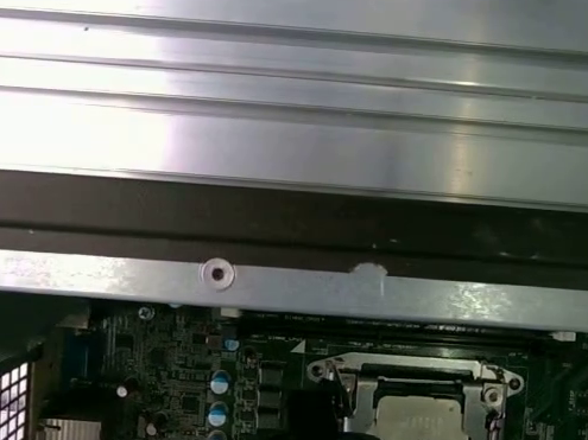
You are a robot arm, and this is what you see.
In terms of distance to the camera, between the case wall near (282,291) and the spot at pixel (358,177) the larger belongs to the spot at pixel (358,177).
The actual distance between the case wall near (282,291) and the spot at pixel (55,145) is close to 20.4 cm.
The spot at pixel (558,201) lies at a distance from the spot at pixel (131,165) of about 22.6 cm.
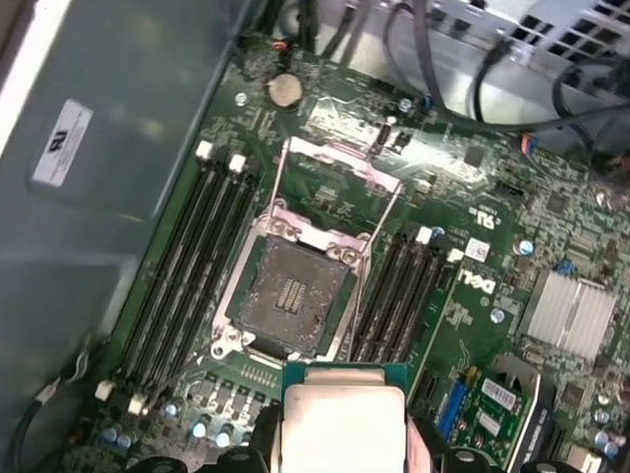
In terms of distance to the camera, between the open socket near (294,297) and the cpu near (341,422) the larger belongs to the open socket.
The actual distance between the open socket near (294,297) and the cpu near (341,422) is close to 11.5 cm.
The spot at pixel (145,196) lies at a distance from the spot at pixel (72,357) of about 9.6 cm.
